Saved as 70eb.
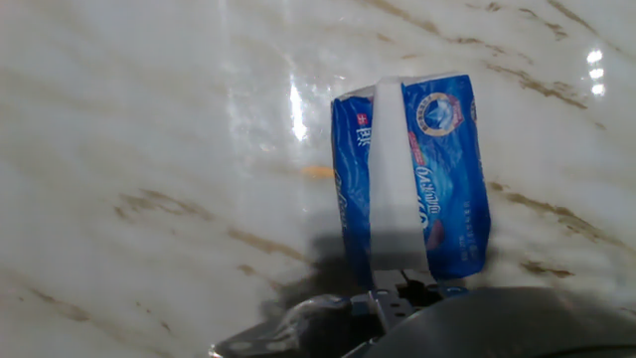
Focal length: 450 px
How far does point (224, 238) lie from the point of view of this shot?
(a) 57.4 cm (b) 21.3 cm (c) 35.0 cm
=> (c) 35.0 cm
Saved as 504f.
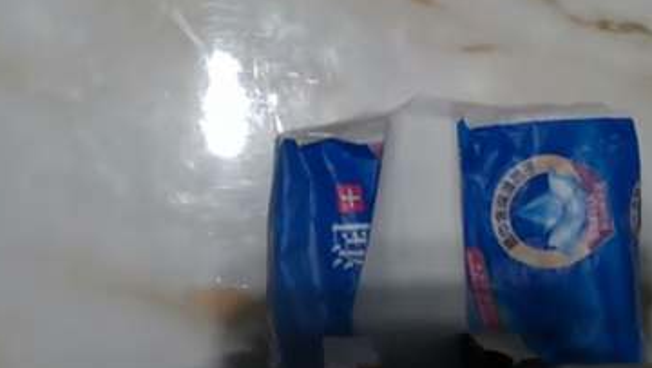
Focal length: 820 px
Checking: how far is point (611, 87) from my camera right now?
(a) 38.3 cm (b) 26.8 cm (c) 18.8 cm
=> (b) 26.8 cm
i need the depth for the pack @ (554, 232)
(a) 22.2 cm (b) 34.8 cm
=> (a) 22.2 cm
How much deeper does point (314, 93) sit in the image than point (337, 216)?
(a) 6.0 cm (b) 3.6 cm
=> (b) 3.6 cm
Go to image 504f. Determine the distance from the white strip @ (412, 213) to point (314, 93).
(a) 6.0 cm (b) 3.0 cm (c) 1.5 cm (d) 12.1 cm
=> (a) 6.0 cm
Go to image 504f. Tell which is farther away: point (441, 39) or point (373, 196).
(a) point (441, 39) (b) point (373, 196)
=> (a) point (441, 39)
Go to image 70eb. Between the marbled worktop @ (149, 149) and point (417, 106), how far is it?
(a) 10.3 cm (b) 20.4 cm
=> (b) 20.4 cm
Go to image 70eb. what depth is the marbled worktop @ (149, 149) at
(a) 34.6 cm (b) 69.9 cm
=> (a) 34.6 cm
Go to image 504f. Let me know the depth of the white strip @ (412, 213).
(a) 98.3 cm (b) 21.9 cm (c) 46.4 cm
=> (b) 21.9 cm
